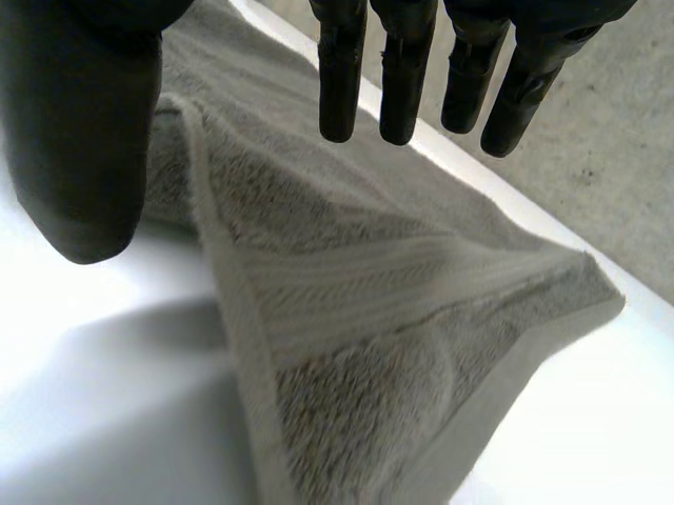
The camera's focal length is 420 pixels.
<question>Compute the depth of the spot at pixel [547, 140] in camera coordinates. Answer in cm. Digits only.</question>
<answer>60.8</answer>
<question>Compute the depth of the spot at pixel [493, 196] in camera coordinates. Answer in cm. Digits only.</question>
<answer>55.5</answer>
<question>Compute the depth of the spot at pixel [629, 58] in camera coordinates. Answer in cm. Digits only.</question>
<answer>53.4</answer>
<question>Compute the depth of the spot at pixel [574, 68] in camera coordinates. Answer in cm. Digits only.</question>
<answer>57.2</answer>
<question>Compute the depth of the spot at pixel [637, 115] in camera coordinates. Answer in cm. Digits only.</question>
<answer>53.8</answer>
